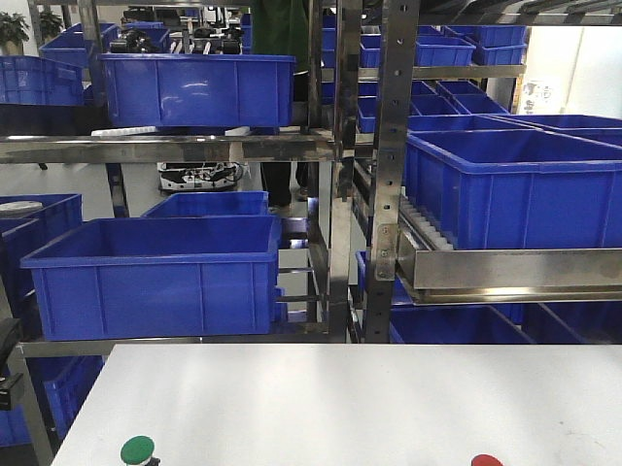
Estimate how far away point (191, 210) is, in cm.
164.8
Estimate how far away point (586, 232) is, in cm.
82.2
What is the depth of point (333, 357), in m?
0.831
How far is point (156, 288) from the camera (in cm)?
92.4
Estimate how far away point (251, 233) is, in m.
1.235
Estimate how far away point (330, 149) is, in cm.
83.1
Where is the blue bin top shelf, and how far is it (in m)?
(142, 89), 1.194 m
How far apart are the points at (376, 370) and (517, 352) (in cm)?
25.7
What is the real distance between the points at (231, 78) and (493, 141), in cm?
67.6
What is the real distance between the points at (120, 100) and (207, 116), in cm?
22.2
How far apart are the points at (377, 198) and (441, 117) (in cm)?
93.7
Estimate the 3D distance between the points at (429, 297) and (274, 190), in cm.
221.3
